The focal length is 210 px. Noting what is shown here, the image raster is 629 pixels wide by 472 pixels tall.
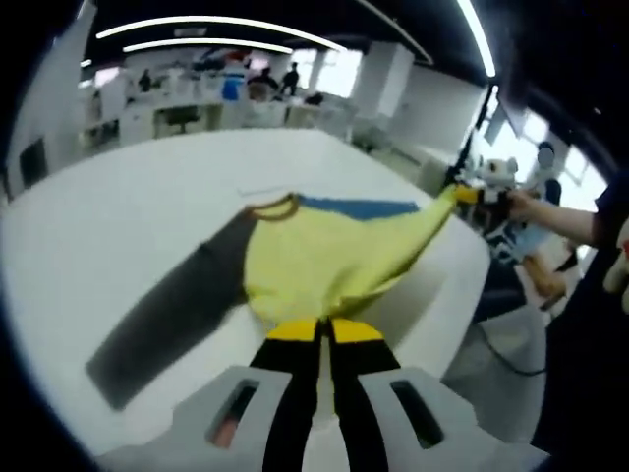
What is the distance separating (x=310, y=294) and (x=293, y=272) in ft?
0.164

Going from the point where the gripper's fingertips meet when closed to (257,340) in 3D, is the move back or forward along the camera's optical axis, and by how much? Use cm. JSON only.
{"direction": "forward", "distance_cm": 11.9}

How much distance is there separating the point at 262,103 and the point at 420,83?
13.709 feet

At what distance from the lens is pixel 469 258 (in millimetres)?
542

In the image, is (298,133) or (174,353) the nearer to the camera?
(174,353)

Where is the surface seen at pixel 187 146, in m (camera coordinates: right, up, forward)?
(-0.528, 0.330, 0.646)

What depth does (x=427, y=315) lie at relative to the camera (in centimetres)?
34.2

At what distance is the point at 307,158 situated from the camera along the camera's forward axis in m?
0.780

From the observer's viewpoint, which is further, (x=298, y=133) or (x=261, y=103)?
(x=261, y=103)

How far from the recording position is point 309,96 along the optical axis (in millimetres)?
2651

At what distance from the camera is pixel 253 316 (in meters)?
0.270

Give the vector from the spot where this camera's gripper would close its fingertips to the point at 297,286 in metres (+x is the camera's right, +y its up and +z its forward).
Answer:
(-0.037, -0.039, 0.197)

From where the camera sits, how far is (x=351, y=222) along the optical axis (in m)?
0.501

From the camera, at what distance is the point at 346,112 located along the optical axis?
256.6 cm

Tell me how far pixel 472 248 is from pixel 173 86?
2.592 metres

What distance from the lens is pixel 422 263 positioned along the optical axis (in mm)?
463

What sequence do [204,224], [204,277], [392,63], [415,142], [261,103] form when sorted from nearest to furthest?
[204,277], [204,224], [261,103], [392,63], [415,142]

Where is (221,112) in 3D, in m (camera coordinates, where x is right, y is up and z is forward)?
(-1.097, 1.284, 1.829)

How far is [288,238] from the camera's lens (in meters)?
0.407

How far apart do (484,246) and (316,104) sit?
2.863m

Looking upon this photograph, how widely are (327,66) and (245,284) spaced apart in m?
6.377

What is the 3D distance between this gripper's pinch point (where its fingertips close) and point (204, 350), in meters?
0.200

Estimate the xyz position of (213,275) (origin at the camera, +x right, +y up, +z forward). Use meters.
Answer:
(-0.172, -0.072, 0.295)

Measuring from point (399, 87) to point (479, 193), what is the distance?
4738mm

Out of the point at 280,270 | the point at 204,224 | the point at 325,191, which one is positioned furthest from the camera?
the point at 325,191

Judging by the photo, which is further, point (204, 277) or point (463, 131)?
point (463, 131)

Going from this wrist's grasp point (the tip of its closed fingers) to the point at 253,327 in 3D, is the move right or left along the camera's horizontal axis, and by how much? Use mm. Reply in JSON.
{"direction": "left", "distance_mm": 93}
